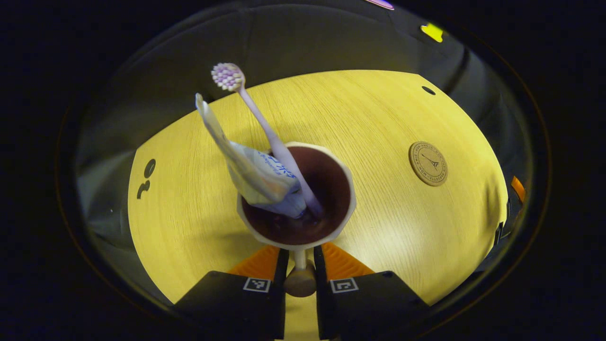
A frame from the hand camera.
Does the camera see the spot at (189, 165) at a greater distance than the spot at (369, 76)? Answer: no
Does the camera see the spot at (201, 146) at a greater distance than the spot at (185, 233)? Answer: yes
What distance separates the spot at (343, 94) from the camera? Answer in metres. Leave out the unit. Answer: 0.259
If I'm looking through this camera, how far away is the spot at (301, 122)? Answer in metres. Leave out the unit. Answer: 0.234
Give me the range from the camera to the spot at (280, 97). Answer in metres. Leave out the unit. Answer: 0.264
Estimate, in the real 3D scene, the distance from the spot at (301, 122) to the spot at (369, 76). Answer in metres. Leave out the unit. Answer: 0.270
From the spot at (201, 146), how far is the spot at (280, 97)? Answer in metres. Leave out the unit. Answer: 0.186
